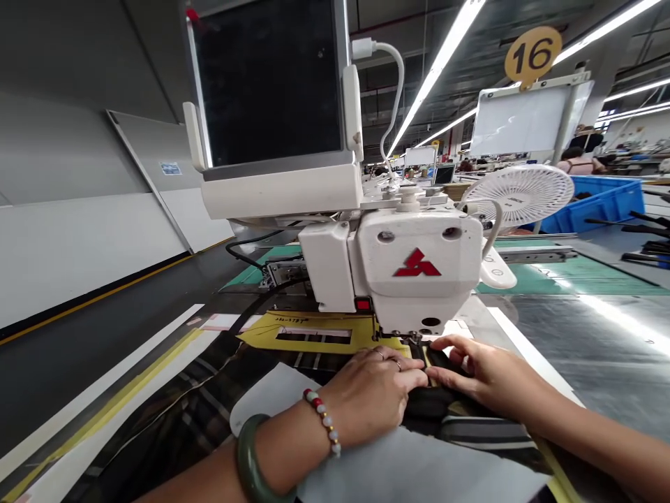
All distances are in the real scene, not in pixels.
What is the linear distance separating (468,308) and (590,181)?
1411 mm

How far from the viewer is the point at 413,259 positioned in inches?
7.57

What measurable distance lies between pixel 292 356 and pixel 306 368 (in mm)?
34

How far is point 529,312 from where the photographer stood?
37.8 centimetres

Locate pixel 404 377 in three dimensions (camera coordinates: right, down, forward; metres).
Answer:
(0.067, 0.164, 0.220)

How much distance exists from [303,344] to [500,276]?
0.288m

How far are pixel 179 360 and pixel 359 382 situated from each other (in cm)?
29.5

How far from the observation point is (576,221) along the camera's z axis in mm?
1071

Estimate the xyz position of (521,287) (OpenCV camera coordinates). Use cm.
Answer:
(38.4, 9.8, 47.2)

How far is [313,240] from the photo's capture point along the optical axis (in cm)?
20.3

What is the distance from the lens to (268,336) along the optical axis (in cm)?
36.7

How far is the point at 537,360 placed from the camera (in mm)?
289

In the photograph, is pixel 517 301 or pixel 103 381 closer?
pixel 103 381

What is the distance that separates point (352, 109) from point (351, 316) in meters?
0.365

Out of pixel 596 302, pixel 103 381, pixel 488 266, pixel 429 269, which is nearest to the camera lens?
pixel 429 269

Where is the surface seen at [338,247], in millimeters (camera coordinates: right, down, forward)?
(3, -5, 203)

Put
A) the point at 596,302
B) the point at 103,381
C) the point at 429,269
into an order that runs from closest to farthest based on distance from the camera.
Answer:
1. the point at 429,269
2. the point at 103,381
3. the point at 596,302

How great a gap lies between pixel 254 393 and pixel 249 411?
20 mm

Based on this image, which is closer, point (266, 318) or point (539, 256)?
point (266, 318)

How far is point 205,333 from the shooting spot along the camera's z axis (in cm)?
38.9

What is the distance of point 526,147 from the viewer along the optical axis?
0.728 metres

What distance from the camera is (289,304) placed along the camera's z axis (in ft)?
1.419

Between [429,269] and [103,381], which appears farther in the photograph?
[103,381]
